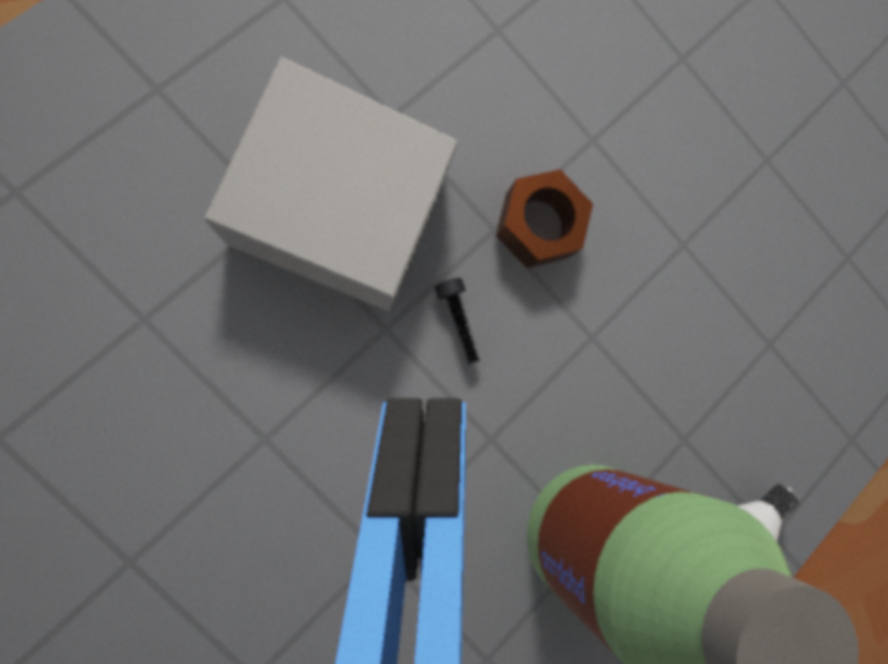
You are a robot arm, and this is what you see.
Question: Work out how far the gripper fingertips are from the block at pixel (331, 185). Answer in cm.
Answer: 9.7 cm

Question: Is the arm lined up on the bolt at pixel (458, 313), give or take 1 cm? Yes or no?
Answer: no

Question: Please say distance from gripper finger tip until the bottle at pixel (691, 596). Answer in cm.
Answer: 7.4 cm

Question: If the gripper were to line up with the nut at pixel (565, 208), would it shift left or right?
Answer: right

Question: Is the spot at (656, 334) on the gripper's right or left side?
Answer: right

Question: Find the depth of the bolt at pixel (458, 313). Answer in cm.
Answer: 22.5 cm

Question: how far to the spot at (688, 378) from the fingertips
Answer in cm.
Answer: 14.8 cm

